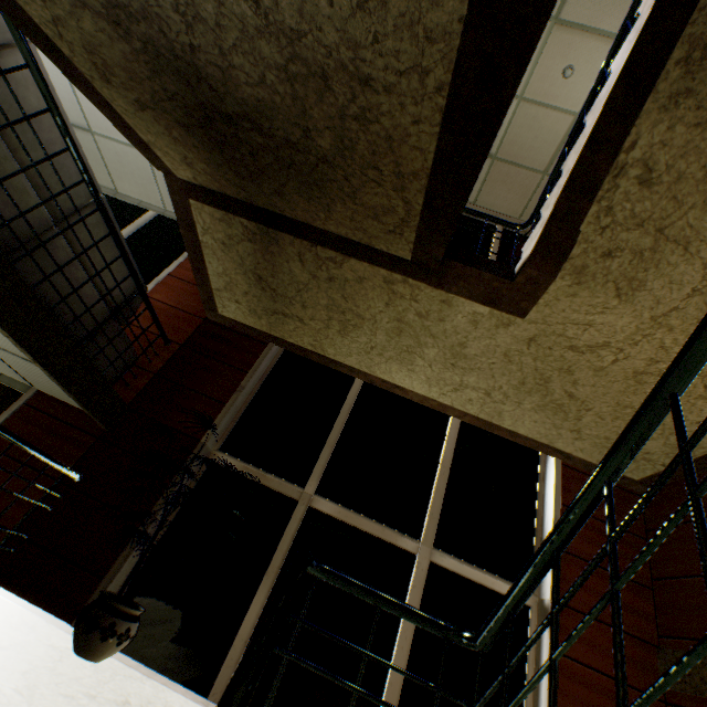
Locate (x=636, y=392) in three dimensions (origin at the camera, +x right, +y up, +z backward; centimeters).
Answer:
(256, -35, -320)

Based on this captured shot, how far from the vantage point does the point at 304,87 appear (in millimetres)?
1590

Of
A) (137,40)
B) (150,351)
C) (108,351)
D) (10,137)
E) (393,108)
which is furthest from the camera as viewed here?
(150,351)

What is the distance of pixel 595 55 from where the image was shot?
5.38m

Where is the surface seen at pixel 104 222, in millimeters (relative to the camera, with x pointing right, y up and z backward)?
(-2285, 1201, -3242)

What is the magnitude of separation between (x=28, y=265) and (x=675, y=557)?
6455 millimetres

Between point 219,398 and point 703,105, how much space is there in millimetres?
4816

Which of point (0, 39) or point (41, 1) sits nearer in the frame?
point (41, 1)

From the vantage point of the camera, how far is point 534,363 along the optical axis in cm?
339

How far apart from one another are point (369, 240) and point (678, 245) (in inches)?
85.6

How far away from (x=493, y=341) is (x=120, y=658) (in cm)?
405

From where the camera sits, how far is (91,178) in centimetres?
285

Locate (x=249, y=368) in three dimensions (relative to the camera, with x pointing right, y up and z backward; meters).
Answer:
(-1.35, -0.19, -4.59)

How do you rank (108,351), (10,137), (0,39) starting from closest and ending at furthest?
(0,39), (10,137), (108,351)

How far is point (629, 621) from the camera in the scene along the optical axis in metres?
3.49

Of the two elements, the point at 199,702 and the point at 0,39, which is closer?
the point at 0,39

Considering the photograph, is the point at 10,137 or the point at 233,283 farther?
the point at 233,283

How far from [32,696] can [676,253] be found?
4.55 m

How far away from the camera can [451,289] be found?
3105mm

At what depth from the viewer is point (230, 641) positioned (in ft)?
10.3

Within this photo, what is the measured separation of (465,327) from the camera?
337cm

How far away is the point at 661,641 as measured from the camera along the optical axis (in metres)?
3.39

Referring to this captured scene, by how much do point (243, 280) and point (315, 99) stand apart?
2676 millimetres
